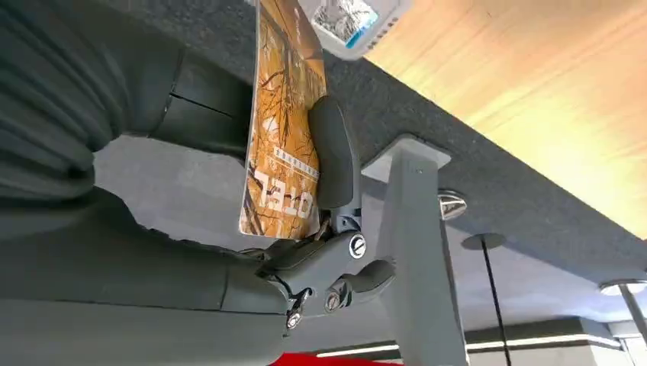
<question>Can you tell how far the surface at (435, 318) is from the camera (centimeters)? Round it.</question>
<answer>111 cm</answer>
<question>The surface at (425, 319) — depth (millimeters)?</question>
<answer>1087 mm</answer>
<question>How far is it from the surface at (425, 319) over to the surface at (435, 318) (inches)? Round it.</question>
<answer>2 in</answer>
